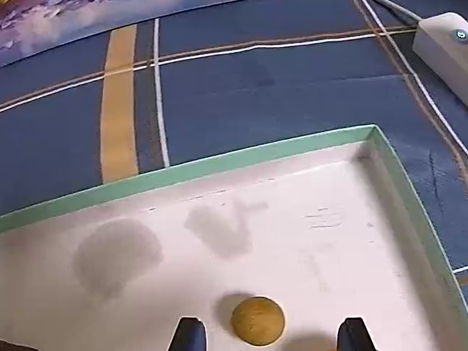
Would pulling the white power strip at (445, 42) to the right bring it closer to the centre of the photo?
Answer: no
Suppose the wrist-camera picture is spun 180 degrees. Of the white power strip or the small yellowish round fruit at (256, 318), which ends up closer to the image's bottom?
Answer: the white power strip
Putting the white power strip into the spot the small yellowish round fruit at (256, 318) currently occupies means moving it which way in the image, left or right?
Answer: left
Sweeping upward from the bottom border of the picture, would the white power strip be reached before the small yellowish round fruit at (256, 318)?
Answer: no
